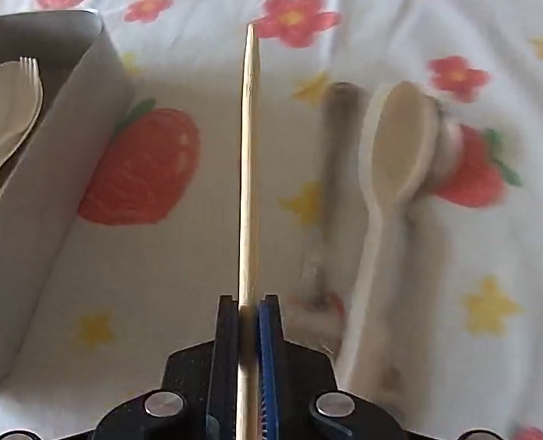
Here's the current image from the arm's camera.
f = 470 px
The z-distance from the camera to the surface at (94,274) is 0.211 meters.
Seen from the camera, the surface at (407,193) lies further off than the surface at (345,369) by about 0.036 meters.
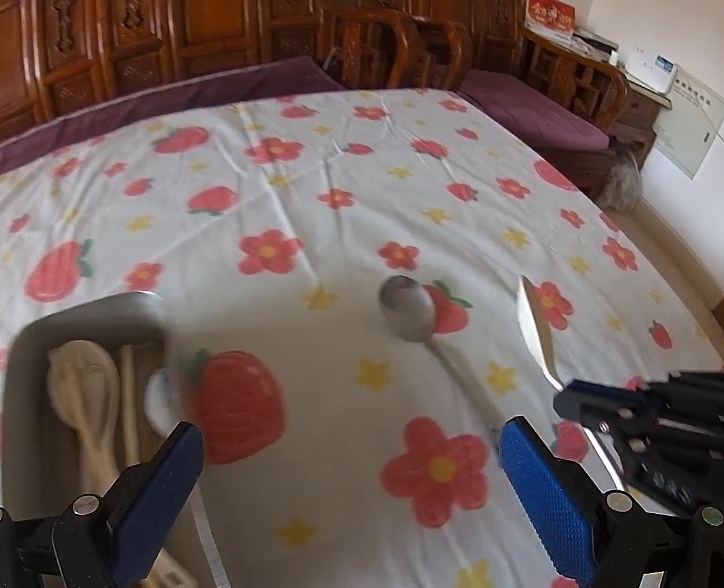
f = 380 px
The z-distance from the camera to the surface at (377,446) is 0.215 meters.
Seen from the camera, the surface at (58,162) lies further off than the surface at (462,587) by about 0.239 meters.
